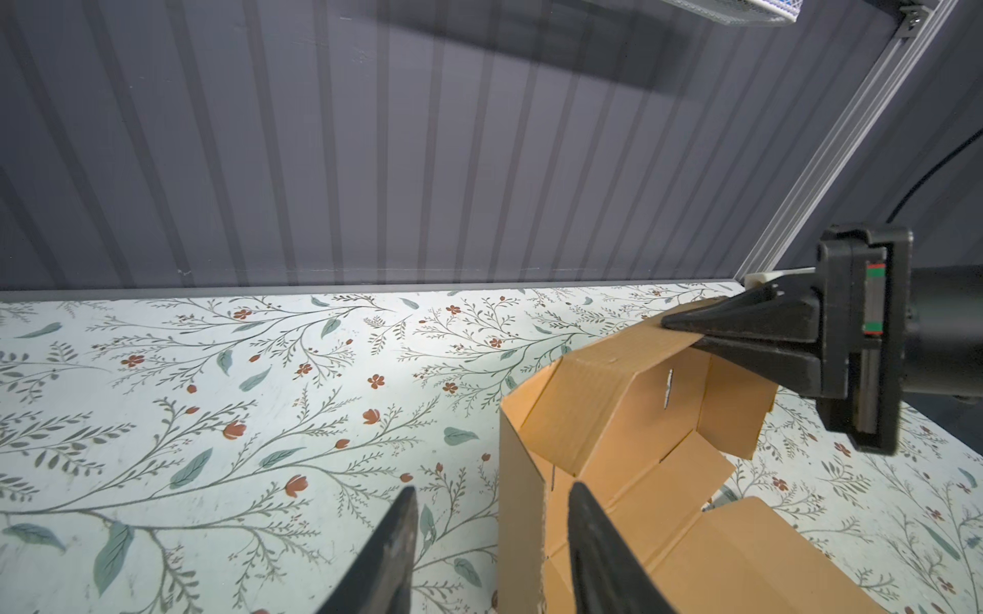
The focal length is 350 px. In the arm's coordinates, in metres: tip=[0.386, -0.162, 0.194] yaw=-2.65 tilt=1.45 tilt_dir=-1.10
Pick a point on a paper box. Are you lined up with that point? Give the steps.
Paper box: at (657, 467)
Where the gripper would land if it went straight down: below the image
Offset right in the image: about 0.168 m
Offset up in the image: about 0.121 m
Image right, in the arm's axes = (cos(yaw), sin(yaw)) = (cos(-2.65), sin(-2.65)) = (-0.882, -0.472)
Image up, in the arm's axes = (-sin(yaw), cos(yaw)) = (0.472, -0.882)
Move = offset right * image right + offset up * image up = 0.168 * (-0.882, -0.472) + 0.121 * (0.472, -0.882) = (-0.091, -0.186) m
New position = tip + move = (0.386, -0.162) + (-0.091, -0.186) = (0.295, -0.348) m
Length of the move = sqrt((-0.091)^2 + (-0.186)^2) = 0.207 m
Lined up (within 0.02 m)? 0.207 >= 0.02, so no
